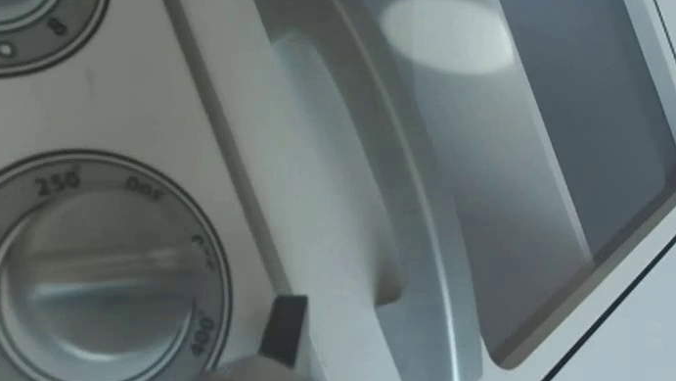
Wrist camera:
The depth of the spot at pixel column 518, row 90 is 27.1 centimeters.
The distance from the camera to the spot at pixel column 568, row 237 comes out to 26.1 centimeters.
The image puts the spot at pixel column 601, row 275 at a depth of 25.7 centimeters.
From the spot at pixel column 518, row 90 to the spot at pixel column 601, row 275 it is 7.5 centimeters.
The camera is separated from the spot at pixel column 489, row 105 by 25.6 centimeters.
